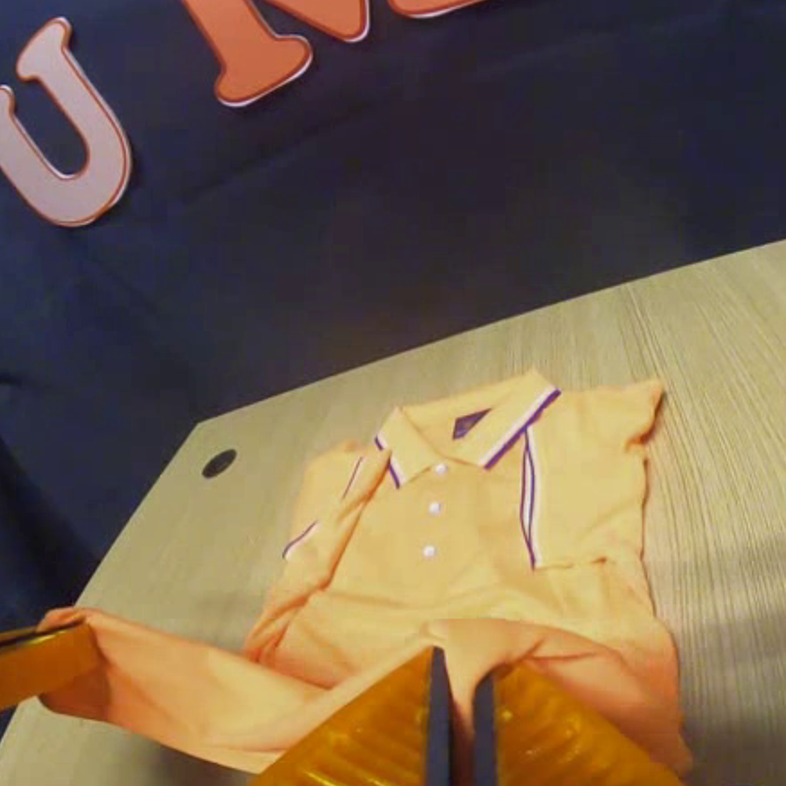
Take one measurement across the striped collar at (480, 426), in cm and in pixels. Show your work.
True size ≈ 14.7 cm
Opposite edges: (385, 454), (546, 408)
Size in pixels = √((546 - 385)² + (454 - 408)²) = 167 px
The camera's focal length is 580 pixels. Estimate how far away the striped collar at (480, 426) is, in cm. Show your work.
Distance = focal length × true size / size in pixels = 580 × 14.7 / 167 = 51.1 cm
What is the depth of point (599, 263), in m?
0.578
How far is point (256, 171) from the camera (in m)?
0.533
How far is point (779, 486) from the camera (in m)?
0.305
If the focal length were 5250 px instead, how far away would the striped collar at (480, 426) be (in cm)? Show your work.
Distance = focal length × true size / size in pixels = 5250 × 14.7 / 167 = 462.1 cm
